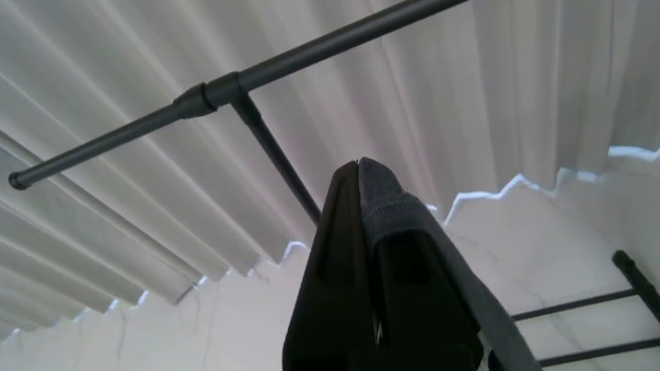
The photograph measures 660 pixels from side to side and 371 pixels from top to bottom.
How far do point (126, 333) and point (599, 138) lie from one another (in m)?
2.174

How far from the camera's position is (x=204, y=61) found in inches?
38.06

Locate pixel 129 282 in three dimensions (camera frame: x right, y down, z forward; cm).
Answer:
(-97.9, 47.8, 173.0)

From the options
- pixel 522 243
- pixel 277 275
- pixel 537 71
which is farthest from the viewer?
pixel 277 275

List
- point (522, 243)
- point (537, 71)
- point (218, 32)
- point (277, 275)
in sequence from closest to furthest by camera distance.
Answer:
point (218, 32) < point (537, 71) < point (522, 243) < point (277, 275)

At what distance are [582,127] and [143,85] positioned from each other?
4.662 ft

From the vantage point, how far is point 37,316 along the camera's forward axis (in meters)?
1.863

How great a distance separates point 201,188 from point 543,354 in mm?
1225

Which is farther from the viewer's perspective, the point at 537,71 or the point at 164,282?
the point at 164,282

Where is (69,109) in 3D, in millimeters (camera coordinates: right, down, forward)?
(-761, -221, 1028)

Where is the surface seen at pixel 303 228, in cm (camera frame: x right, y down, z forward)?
(-11.4, 18.7, 155.6)

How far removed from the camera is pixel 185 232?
4.821 feet

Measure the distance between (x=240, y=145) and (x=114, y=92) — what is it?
390 millimetres

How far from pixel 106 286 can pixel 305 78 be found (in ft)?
4.759

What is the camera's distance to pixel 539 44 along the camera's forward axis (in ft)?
3.260

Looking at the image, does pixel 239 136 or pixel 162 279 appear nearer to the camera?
pixel 239 136

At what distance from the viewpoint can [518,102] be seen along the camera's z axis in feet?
3.777

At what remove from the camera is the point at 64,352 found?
70.40 inches

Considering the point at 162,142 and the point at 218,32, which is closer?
the point at 218,32

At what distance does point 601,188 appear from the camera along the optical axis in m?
1.313

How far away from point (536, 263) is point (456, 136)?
52.0cm

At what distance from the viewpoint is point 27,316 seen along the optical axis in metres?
1.851

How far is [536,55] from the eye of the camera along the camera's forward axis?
1.019 metres
